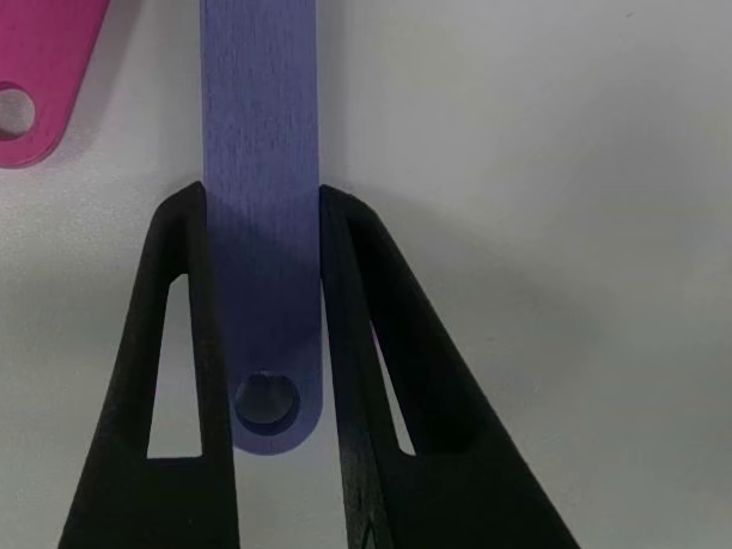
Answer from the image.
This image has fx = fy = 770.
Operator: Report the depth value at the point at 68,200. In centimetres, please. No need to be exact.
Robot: about 12 centimetres
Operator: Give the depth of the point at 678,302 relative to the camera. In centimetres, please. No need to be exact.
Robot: about 14 centimetres
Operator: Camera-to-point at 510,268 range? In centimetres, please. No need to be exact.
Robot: about 14 centimetres
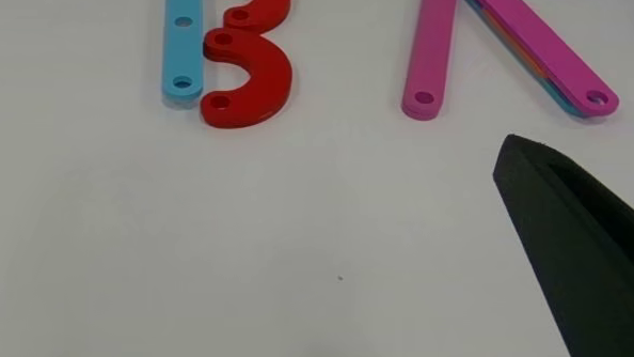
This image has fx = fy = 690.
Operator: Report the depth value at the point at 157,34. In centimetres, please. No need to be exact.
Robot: about 37 centimetres
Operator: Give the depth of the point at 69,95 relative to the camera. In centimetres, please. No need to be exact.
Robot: about 32 centimetres
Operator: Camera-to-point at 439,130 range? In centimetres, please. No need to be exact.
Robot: about 33 centimetres
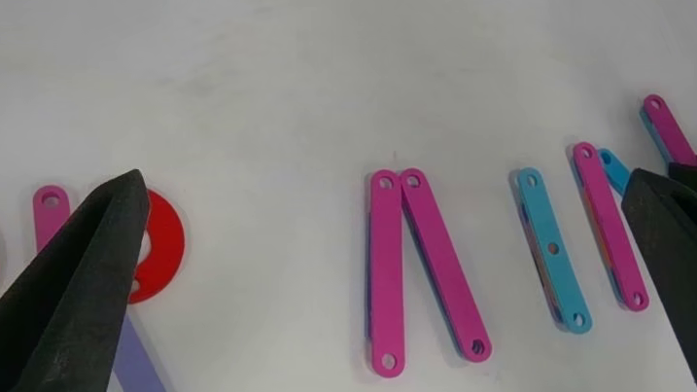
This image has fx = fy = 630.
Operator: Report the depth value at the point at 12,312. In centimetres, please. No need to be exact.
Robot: about 8 centimetres
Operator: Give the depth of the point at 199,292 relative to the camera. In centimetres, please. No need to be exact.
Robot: about 35 centimetres
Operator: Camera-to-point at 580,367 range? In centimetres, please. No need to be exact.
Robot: about 41 centimetres
